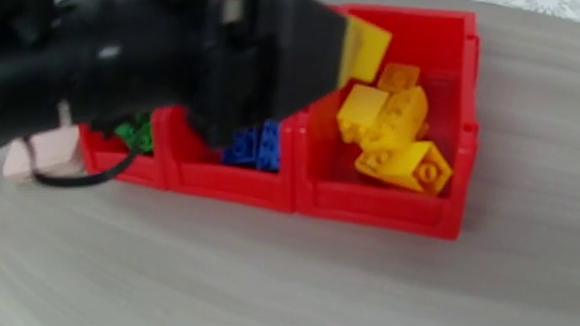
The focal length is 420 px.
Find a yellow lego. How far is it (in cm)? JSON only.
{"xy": [364, 101], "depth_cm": 34.1}
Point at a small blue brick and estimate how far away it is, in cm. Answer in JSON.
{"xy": [268, 160], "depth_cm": 34.2}
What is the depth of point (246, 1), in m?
0.15
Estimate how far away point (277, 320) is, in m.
0.30
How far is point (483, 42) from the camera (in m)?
0.40
